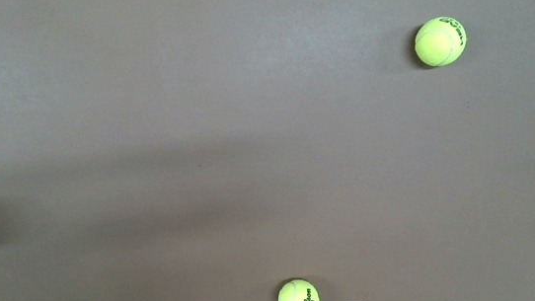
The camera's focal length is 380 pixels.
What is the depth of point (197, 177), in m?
0.61
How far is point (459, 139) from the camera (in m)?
0.60
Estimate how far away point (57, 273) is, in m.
0.65
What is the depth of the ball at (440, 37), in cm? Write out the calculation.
True span: about 6.5 cm
Endpoints: (440, 17), (440, 65)
Apparent span = 65 - 17 = 48 px
Depth = focal length * true span / apparent span = 380 * 6.5 / 48 = 51.5 cm
